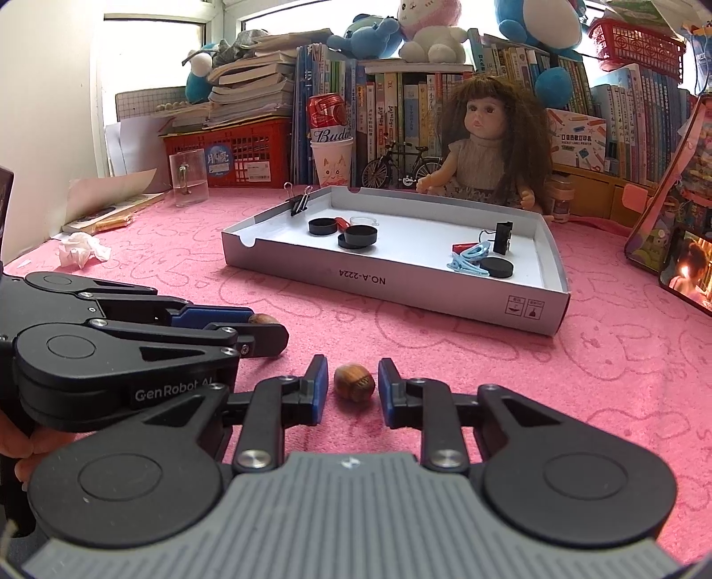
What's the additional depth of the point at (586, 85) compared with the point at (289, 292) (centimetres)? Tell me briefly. Around 15.0cm deeper.
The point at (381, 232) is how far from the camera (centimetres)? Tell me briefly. Close to 38.4cm.
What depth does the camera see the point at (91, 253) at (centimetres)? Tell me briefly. Maybe 33.0cm.
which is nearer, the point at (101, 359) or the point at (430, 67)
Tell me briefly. Closer: the point at (101, 359)
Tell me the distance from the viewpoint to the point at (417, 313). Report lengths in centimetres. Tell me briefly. Estimated at 23.7cm.
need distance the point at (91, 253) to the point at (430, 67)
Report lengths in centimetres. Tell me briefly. 61.8cm
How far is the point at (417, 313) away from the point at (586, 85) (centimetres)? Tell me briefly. Approximately 57.7cm.
